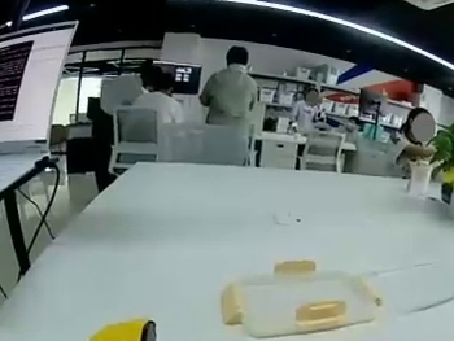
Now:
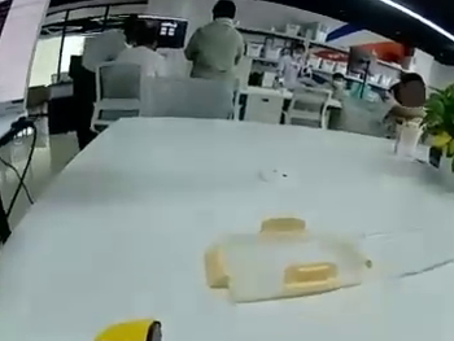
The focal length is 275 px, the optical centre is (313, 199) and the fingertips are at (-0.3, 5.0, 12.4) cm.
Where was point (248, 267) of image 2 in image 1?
[262, 306]
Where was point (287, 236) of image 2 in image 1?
[299, 277]
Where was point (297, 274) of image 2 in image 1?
[309, 312]
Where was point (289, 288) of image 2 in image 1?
[302, 325]
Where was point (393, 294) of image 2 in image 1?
[405, 329]
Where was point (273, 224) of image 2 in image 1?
[285, 267]
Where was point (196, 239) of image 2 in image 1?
[211, 279]
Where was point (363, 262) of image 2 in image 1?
[373, 300]
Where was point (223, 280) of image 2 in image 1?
[237, 317]
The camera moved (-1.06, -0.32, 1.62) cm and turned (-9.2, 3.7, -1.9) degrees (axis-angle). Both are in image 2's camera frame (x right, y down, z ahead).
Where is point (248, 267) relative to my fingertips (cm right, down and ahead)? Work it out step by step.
In image 1: (262, 306)
Lens distortion: too large to triangulate
Depth ≈ 30.3 cm
Right of the camera ≈ -7.5 cm
Down from the camera ≈ 7.8 cm
Offset = (right, down, depth) − fingertips = (-7.5, 7.8, 30.3) − (-0.3, 5.0, 12.4) = (-7.2, 2.8, 17.9) cm
Would closing now pinch that exact spot? no
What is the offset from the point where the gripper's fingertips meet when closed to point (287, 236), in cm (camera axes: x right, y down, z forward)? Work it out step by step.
In image 1: (299, 277)
Lens distortion: small
Corrected for the turn = (299, 277) rotated by (9.2, -3.7, 1.9) degrees = (280, 231)
Disparity in x = 280 − 287 = -7 px, too small to triangulate
Depth ≈ 36.8 cm
Right of the camera = (x − centre x) × depth ÷ focal length = (287 − 313) × 36.8 ÷ 275 = -3.5 cm
Down from the camera = (y − centre y) × depth ÷ focal length = (236 − 199) × 36.8 ÷ 275 = 5.0 cm
Offset = (right, down, depth) − fingertips = (-3.5, 5.0, 36.8) − (-0.3, 5.0, 12.4) = (-3.2, 0.0, 24.4) cm
Would closing now pinch that exact spot? no
